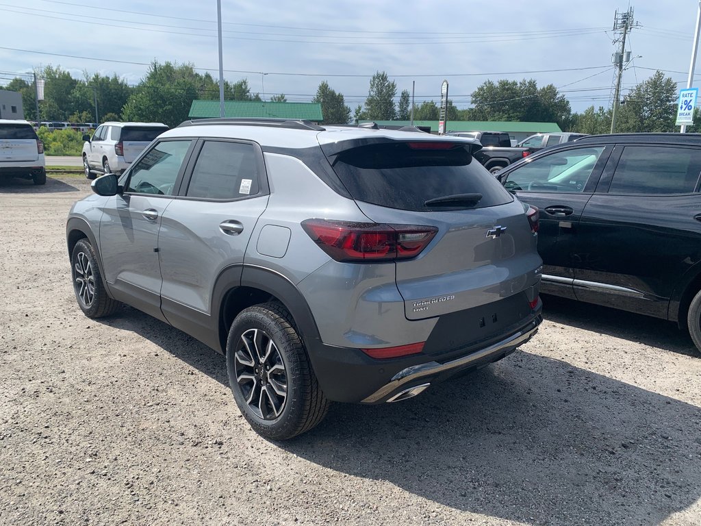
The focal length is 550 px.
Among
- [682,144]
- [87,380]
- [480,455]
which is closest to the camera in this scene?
[480,455]

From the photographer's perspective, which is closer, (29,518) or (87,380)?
(29,518)

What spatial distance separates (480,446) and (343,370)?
110 centimetres

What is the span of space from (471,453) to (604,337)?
2572mm

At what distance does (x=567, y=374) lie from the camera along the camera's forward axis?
4344 mm

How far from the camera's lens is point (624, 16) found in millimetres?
55625

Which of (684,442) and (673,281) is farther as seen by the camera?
(673,281)

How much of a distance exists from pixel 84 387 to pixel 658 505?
363 centimetres

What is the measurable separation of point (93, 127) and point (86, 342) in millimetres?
77115

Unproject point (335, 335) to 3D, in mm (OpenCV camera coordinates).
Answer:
(-78, 364, 2793)

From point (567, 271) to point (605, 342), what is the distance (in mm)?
721

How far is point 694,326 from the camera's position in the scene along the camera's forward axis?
178 inches

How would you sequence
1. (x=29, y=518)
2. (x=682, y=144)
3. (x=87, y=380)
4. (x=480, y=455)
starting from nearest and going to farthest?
(x=29, y=518)
(x=480, y=455)
(x=87, y=380)
(x=682, y=144)

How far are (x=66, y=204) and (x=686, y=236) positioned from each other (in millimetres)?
13002

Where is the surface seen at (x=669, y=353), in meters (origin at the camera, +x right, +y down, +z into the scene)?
(2.75, 0.78, 4.78)

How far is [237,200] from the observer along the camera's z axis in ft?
11.2

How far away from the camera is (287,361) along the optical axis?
302cm

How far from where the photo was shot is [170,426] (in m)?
3.46

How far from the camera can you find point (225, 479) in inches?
116

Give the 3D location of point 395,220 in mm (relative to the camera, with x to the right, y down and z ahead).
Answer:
(226, -215, 2787)

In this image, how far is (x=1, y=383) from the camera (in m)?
3.96

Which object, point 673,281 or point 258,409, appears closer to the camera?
point 258,409

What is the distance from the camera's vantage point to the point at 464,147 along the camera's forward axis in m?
3.47
